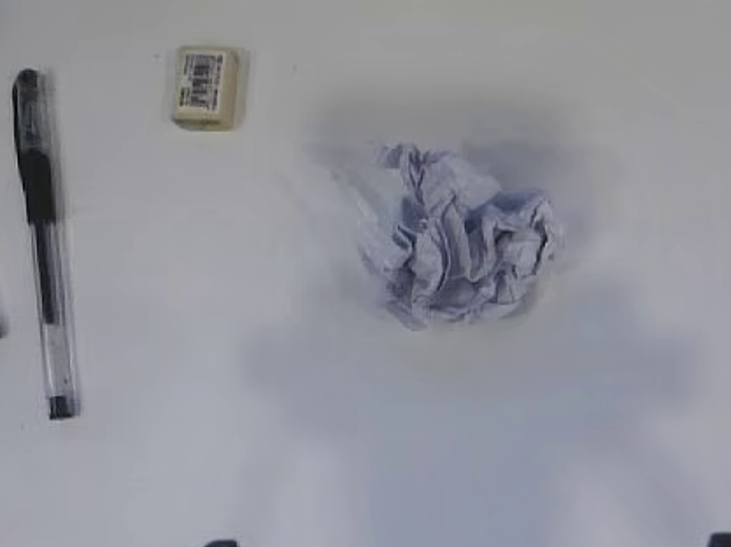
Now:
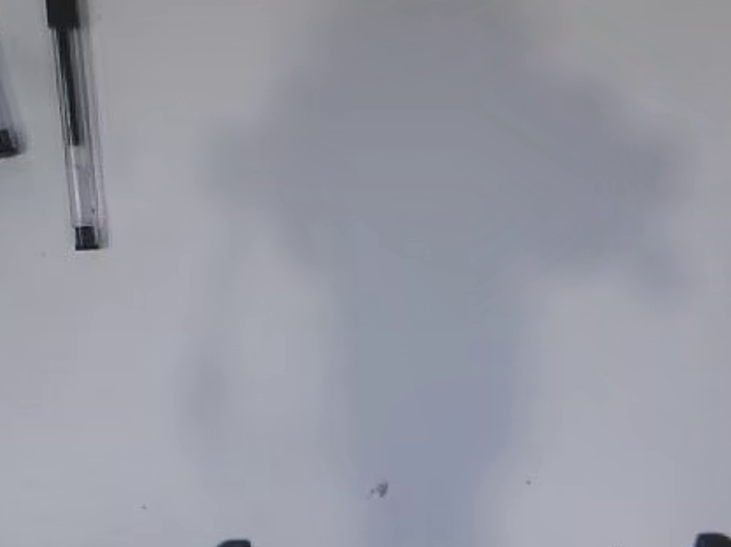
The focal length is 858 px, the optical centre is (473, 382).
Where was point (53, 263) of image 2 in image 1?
[29, 433]
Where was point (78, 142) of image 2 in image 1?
[52, 321]
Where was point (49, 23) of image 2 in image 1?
[29, 219]
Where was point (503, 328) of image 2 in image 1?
[462, 450]
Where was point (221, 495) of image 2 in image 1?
out of view
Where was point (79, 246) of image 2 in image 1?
[53, 415]
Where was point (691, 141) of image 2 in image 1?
[620, 256]
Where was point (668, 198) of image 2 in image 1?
[606, 310]
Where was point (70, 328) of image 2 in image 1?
[44, 496]
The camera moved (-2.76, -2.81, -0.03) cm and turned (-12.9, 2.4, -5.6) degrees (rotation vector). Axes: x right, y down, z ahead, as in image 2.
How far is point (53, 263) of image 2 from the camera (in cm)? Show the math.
Match in image 1: (29, 433)
Lens distortion: small
Corrected for the turn = (29, 433) rotated by (12.9, -2.4, 5.6) degrees = (-20, 190)
Disparity in x = -20 − 53 = -73 px
Pixels from centre = -20 − 473 = -493 px
Depth = (focal length × move right − pixels from centre × move ahead) / disparity = (858 × (-2.76) − (-493) × (-0.03)) / (-73) = (-2368.08 − 14.79) / (-73) = -2382.87 / (-73) = 32.6 cm
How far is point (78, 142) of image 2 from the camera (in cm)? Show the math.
Match in image 1: (52, 321)
Lens distortion: small
Corrected for the turn = (52, 321) rotated by (12.9, -2.4, 5.6) degrees = (3, 70)
Disparity in x = 3 − 78 = -75 px
Pixels from centre = 3 − 473 = -470 px
Depth = (focal length × move right − pixels from centre × move ahead) / disparity = (858 × (-2.76) − (-470) × (-0.03)) / (-75) = (-2368.08 − 14.1) / (-75) = -2382.18 / (-75) = 31.8 cm
